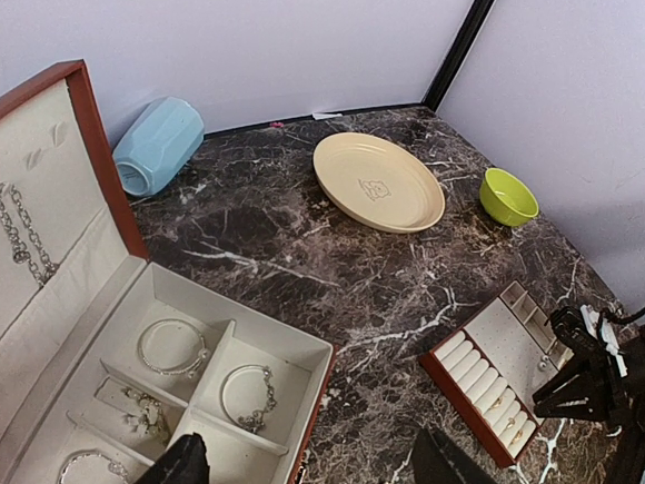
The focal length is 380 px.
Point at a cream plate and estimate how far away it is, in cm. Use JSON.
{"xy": [373, 178], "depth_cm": 54.6}
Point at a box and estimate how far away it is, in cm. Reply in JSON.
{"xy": [49, 358], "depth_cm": 22.0}
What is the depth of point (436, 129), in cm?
73.4
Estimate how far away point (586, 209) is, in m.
0.640
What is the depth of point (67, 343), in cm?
23.4
